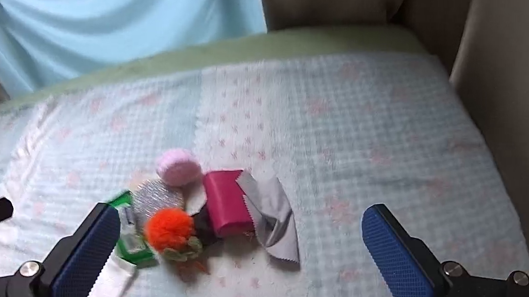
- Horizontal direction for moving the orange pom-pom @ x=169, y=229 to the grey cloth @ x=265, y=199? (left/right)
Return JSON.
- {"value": "right"}
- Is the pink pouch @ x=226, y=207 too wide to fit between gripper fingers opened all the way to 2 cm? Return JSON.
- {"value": true}
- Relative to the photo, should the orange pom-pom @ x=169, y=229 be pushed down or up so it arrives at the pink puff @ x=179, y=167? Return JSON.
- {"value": "up"}
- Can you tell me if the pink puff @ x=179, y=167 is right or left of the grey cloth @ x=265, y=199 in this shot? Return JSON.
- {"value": "left"}
